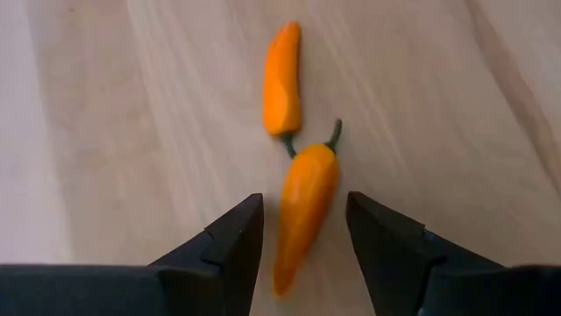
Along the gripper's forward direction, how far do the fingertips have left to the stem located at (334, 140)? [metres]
0.013 metres
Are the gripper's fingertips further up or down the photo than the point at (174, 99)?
down
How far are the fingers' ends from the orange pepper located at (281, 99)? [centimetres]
4.4 centimetres
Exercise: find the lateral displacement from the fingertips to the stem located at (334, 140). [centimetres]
right 1.0 centimetres
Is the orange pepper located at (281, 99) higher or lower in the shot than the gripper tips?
higher
